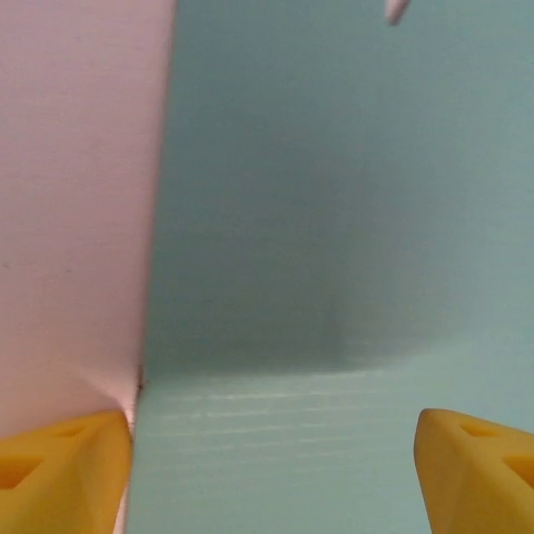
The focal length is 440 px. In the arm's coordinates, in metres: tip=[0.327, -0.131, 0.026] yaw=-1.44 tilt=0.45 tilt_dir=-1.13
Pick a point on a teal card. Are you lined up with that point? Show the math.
Teal card: at (387, 223)
Going straight down, the gripper lands at: (256, 393)
Error right in the image ≈ 0.034 m
Error up in the image ≈ 0.038 m
Image right, in the arm's axes = (cos(yaw), sin(yaw)) = (cos(-1.44), sin(-1.44)) = (0.130, -0.991)
Image up, in the arm's axes = (-sin(yaw), cos(yaw)) = (0.991, 0.130)
Move = error right × image right + error up × image up = 0.034 × (0.130, -0.991) + 0.038 × (0.991, 0.130) = (0.042, -0.029) m
New position = tip + move = (0.327, -0.131) + (0.042, -0.029) = (0.369, -0.160) m
Length of the move = √(0.042² + (-0.029)²) = 0.051 m
Lined up (within 0.02 m)? 0.051 ≥ 0.02, so no
